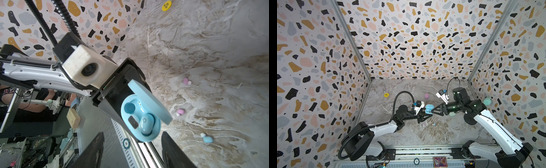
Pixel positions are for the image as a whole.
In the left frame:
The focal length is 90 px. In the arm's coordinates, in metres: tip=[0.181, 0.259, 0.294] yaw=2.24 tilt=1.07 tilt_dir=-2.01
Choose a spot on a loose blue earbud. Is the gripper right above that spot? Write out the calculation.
Loose blue earbud: pixel (207, 138)
Going straight down, the gripper lands at: (143, 136)
Gap right in the picture ≈ 0.044 m
Gap up in the picture ≈ -0.017 m
Picture right, in the arm's axes = (cos(yaw), sin(yaw)) = (cos(2.24), sin(2.24)) = (-0.620, 0.784)
Picture up, in the arm's axes = (-sin(yaw), cos(yaw)) = (-0.784, -0.620)
Move = gap right · picture right + gap up · picture up = 0.044 · (-0.620, 0.784) + (-0.017) · (-0.784, -0.620) = (-0.014, 0.045) m
New position = tip + move = (0.181, 0.259) + (-0.014, 0.045) = (0.167, 0.304) m
Length of the move = √((-0.014)² + 0.045²) = 0.047 m
Lined up (within 0.02 m)? 0.047 ≥ 0.02, so no
